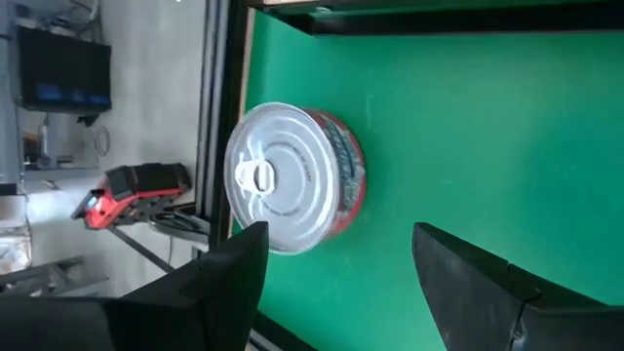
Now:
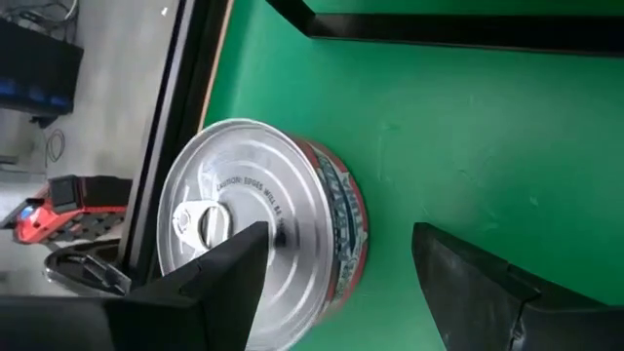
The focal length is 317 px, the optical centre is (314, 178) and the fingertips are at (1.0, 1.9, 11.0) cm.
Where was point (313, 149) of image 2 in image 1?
[322, 117]
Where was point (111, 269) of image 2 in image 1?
[194, 219]
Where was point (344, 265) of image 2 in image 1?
[348, 189]
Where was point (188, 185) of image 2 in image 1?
[242, 151]
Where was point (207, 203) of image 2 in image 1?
[256, 161]
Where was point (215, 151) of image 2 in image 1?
[262, 126]
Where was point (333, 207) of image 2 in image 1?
[337, 152]
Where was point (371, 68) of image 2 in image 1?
[361, 55]
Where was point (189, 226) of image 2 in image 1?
[246, 178]
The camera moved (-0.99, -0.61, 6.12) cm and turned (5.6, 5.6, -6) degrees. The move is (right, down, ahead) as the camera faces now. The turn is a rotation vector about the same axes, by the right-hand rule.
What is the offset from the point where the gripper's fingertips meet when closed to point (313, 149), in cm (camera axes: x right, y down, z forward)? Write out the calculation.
Match in image 1: (322, 117)
Lens distortion: small
Corrected for the turn = (322, 117) rotated by (-5.6, -5.6, 6) degrees = (296, 148)
Disparity in x = 296 - 313 = -17 px
Pixels from centre = 296 - 314 = -18 px
Depth = (focal length * move right - pixels from centre * move ahead) / disparity = (317 * (-0.99) - (-18) * 6.12) / (-17) = (-313.83 - (-110.16)) / (-17) = -203.67 / (-17) = 12.0 cm
Right of the camera = (x - centre x) * depth / focal length = (313 - 314) * 12.0 / 317 = 0.0 cm
Down from the camera = (y - centre y) * depth / focal length = (149 - 178) * 12.0 / 317 = -1.1 cm
Offset = (right, down, depth) - fingertips = (0.0, -1.1, 12.0) - (1.0, 1.9, 11.0) = (-1.0, -3.0, 1.0) cm
Between the fingers? no
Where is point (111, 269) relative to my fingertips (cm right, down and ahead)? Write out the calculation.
Match in image 1: (194, 219)
Lens distortion: small
Corrected for the turn = (194, 219) rotated by (-5.6, -5.6, 6) degrees = (149, 238)
Disparity in x = 149 - 111 = 38 px
Pixels from centre = 149 - 314 = -165 px
Depth = (focal length * move right - pixels from centre * move ahead) / disparity = (317 * (-0.99) - (-165) * 6.12) / 38 = (-313.83 - (-1009.8)) / 38 = 695.97 / 38 = 18.3 cm
Right of the camera ~ -11.9 cm
Down from the camera ~ 5.3 cm
Offset = (right, down, depth) - fingertips = (-11.9, 5.3, 18.3) - (1.0, 1.9, 11.0) = (-12.9, 3.4, 7.3) cm
Between the fingers? no
